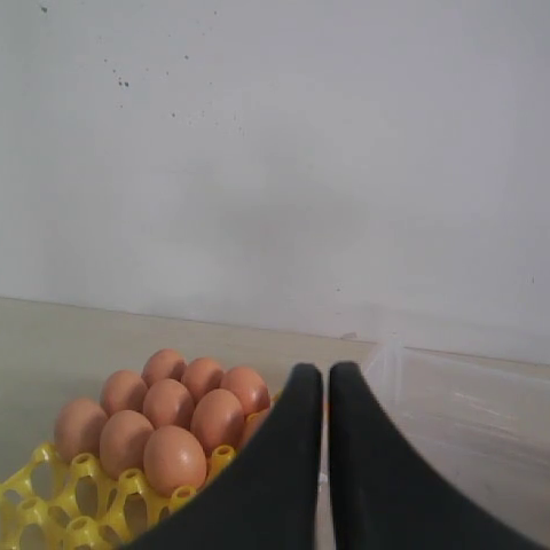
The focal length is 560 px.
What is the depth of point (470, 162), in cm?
61.0
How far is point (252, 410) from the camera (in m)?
0.501
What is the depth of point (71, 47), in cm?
70.6
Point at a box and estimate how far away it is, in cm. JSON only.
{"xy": [492, 429], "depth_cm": 54.8}
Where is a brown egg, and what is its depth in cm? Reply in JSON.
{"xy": [83, 417], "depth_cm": 46.5}
